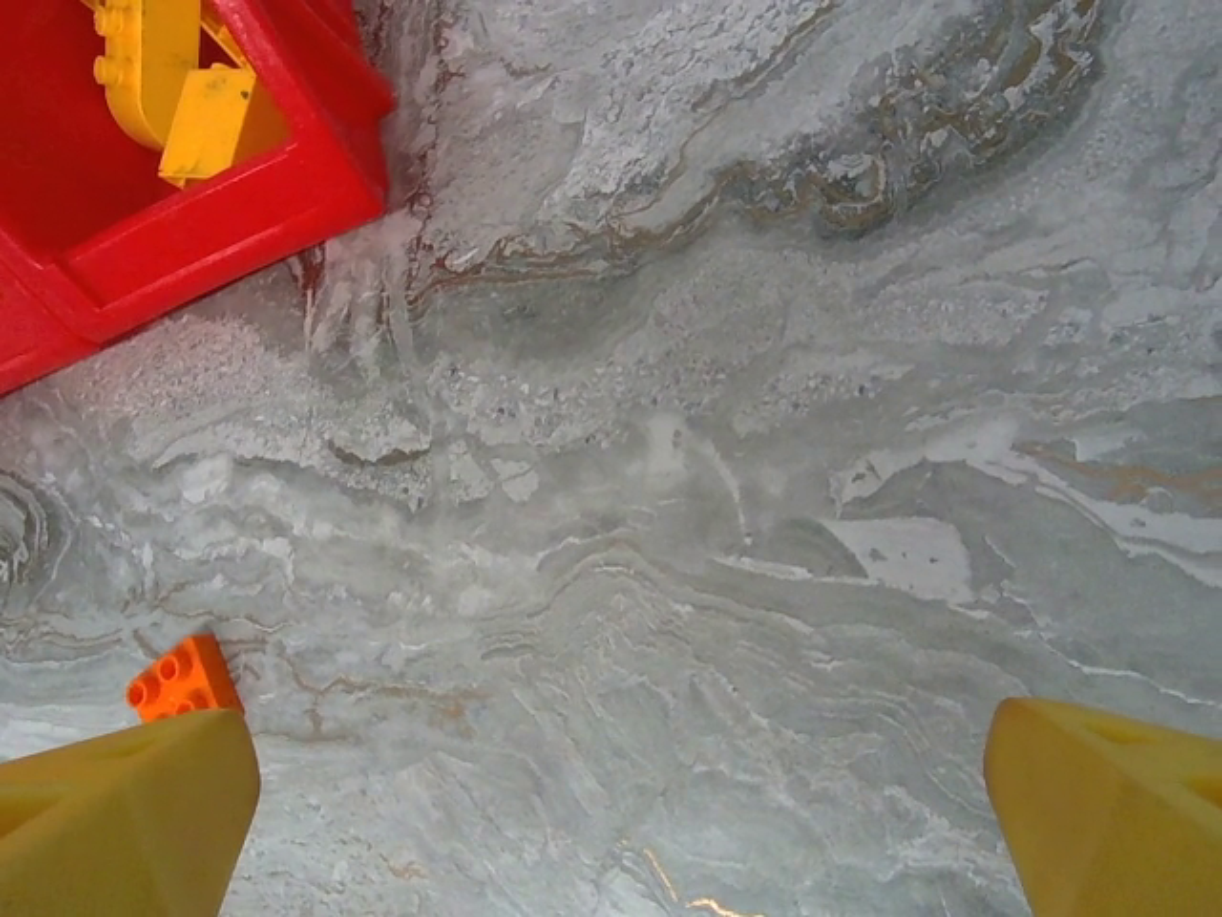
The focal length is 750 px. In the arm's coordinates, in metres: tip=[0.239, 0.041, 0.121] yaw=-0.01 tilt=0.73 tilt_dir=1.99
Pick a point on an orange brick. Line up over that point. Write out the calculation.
Orange brick: at (184, 677)
Where the gripper would land: (766, 673)
Error right in the image ≈ -0.187 m
Error up in the image ≈ -0.002 m
Image right, in the arm's axes = (cos(yaw), sin(yaw)) = (cos(-0.01), sin(-0.01)) = (1.000, -0.010)
Image up, in the arm's axes = (-sin(yaw), cos(yaw)) = (0.010, 1.000)
Move = error right × image right + error up × image up = -0.187 × (1.000, -0.010) + (-0.002) × (0.010, 1.000) = (-0.187, 0.000) m
Goal = tip + move = (0.239, 0.041) + (-0.187, 0.000) = (0.052, 0.041) m
Distance to move = √((-0.187)² + 0.000²) = 0.187 m
Lined up before the move (within 0.02 m)? 0.187 ≥ 0.02, so no
